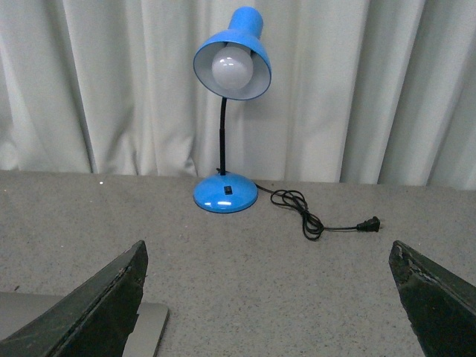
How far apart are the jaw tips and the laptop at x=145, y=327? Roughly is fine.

34 centimeters

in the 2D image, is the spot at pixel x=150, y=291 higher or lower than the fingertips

lower

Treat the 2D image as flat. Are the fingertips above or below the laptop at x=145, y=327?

above

